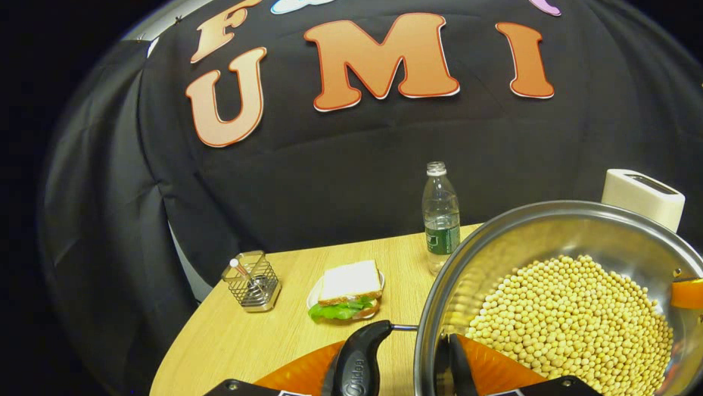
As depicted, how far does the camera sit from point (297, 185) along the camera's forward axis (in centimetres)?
65.5

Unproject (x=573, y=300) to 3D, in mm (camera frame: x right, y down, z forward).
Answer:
(165, 85, 108)

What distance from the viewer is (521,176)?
0.555m

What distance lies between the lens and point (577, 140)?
1.568 ft

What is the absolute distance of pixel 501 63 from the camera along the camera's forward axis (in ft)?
1.485

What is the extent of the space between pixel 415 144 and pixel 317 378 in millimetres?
575

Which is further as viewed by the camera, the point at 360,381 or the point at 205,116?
the point at 205,116

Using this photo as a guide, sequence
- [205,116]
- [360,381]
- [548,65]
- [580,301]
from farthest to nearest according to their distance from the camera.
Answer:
[205,116]
[548,65]
[580,301]
[360,381]

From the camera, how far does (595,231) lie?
0.416ft

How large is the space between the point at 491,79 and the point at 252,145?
0.656 meters

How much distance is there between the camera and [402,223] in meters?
0.664

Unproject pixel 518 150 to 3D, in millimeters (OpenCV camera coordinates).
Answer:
(439, -163, 530)

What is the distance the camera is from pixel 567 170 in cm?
51.9

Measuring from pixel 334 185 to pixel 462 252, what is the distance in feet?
1.704

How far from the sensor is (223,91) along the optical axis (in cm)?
56.3

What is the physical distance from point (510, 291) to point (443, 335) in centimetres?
8.0

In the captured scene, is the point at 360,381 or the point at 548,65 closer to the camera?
the point at 360,381

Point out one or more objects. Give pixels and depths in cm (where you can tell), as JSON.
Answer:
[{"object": "steel pot", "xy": [517, 240], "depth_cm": 15.2}, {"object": "sandwich plate", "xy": [345, 293]}]
